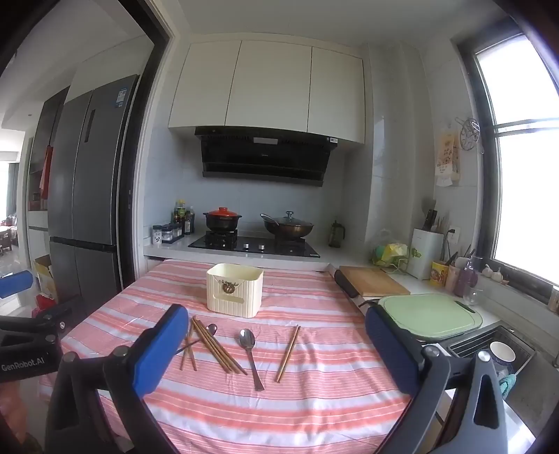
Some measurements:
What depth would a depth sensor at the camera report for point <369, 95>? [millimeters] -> 1061 mm
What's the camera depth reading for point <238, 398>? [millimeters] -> 315 mm
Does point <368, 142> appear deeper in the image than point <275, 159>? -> no
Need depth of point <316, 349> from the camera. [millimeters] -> 490 mm
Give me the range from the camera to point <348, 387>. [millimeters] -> 356 mm
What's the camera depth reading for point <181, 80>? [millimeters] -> 1038 mm
